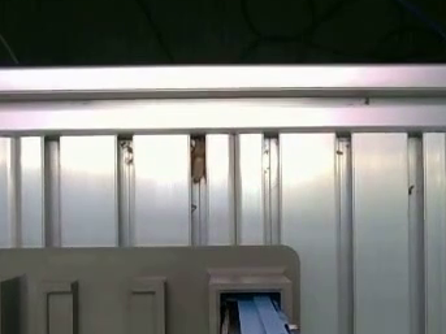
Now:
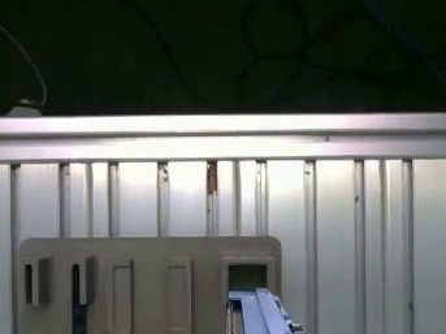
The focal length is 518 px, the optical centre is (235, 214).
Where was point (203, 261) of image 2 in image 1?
[183, 284]
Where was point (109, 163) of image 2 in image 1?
[47, 137]
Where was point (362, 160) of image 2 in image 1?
[419, 134]
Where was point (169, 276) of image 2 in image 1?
[132, 307]
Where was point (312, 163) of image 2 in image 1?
[346, 137]
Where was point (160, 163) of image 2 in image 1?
[122, 137]
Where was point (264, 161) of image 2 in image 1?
[275, 135]
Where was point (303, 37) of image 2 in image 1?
[310, 16]
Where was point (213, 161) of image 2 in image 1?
[201, 135]
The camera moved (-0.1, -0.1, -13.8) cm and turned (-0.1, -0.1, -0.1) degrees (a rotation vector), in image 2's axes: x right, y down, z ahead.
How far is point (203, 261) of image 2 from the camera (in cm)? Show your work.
Same point in image 1: (183, 284)
Lens distortion: small
Corrected for the turn = (183, 284) rotated by (0.1, 0.1, 0.1) degrees = (184, 283)
Shift in y = 283 - 261 = 22 px
Pixels from centre = 283 - 214 = 69 px
Depth = (focal length · move down - pixels from centre · move ahead) / shift = (518 · (-0.1) - 69 · (-13.8)) / 22 = (-51.8 - (-952.2)) / 22 = 900.4 / 22 = 40.9 cm
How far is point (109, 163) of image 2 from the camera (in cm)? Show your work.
Same point in image 1: (47, 137)
Lens distortion: small
Corrected for the turn = (47, 137) rotated by (0.1, 0.1, 0.1) degrees = (48, 136)
Shift in x = 48 - 109 = -61 px
Pixels from centre = 48 - 235 = -187 px
Depth = (focal length · move right - pixels from centre · move ahead) / shift = (518 · (-0.1) - (-187) · (-13.8)) / (-61) = (-51.8 - 2580.6) / (-61) = -2632.4 / (-61) = 43.2 cm
